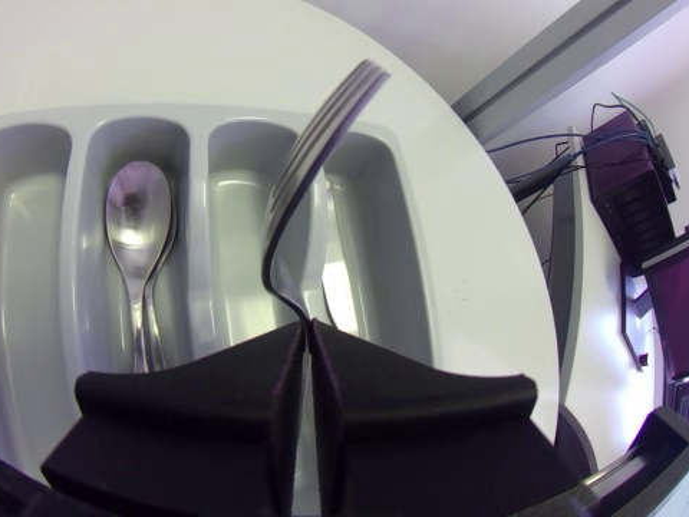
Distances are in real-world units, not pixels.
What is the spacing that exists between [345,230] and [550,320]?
32.4 cm

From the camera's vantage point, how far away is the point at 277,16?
279 millimetres

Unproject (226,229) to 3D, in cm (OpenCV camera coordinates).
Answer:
(-7.3, -1.8, 19.1)

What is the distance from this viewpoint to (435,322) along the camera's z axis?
19.4 centimetres

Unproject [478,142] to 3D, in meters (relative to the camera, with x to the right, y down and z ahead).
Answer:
(0.180, -0.148, 0.385)

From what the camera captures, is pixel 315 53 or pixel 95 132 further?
pixel 315 53

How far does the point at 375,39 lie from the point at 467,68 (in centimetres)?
23.7

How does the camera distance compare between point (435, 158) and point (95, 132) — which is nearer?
point (95, 132)

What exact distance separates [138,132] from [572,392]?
0.59 meters

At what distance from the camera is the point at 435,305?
19.6 centimetres

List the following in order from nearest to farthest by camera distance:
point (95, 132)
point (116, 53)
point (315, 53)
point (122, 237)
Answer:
1. point (95, 132)
2. point (122, 237)
3. point (116, 53)
4. point (315, 53)

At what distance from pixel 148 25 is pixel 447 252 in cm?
35.7

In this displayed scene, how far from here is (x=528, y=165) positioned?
0.87 m

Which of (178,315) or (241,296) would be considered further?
(241,296)

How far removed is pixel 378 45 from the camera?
1.134 feet

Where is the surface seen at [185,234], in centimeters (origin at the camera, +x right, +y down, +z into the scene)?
(-7.9, -1.1, 14.9)

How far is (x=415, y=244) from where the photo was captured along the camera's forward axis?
20.0cm

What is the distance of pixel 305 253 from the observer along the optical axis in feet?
0.60

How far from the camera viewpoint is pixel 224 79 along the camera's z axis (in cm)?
22.8

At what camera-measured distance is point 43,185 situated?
5.41 inches

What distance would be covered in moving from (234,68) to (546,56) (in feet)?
1.12

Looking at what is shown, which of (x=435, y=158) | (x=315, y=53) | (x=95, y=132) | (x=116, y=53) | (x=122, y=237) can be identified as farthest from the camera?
(x=435, y=158)

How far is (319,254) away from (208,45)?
0.22 meters
